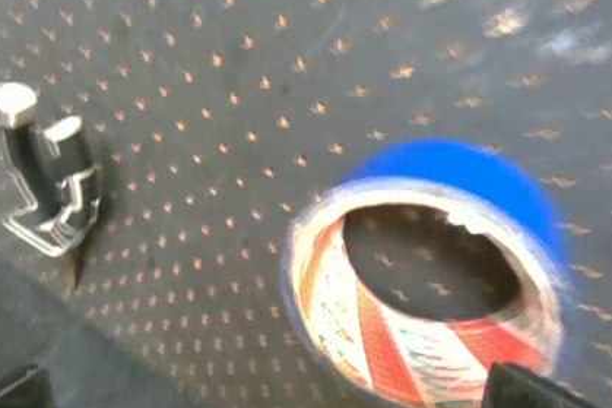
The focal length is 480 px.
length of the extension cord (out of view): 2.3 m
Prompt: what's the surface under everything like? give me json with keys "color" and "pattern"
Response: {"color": "dark grey", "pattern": "rows of small light brown marks"}

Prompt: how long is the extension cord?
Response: the extension cord is 2.3 m long.

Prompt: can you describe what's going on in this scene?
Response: a roll of blue tape with a red and white striped inner core is on a dark surface dotted with small light marks. off to the left there's a small black and silver object with two pale, rounded ends. the picture is a bit blurry, and dark bits that may be gripper fingers poke in at the bottom corners.

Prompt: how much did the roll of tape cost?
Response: can't tell from the photo

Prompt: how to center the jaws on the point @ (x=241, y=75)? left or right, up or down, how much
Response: left by 1.4 cm; up by 3.4 cm

